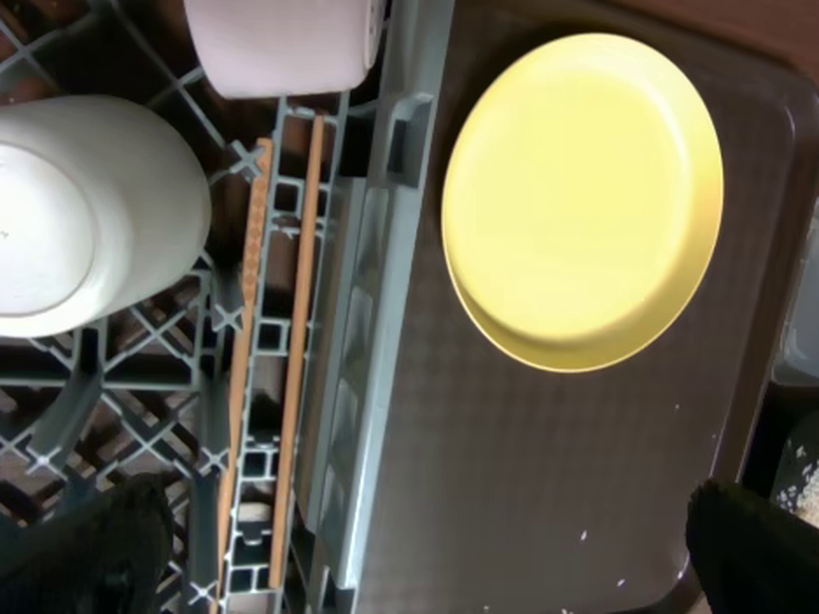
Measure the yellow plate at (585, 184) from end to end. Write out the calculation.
Actual size ≈ 18.5 cm
Edges: (582, 35), (582, 369)
Size in the image = 369 - 35 = 334 px
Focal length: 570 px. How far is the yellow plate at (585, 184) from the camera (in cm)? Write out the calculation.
Depth = focal length · actual size / size in the image = 570 · 18.5 / 334 = 31.6 cm
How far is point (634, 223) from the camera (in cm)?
34.6
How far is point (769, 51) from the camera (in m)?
0.358
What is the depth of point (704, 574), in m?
0.090
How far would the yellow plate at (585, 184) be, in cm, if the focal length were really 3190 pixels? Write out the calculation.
Depth = focal length · actual size / size in the image = 3190 · 18.5 / 334 = 176.7 cm
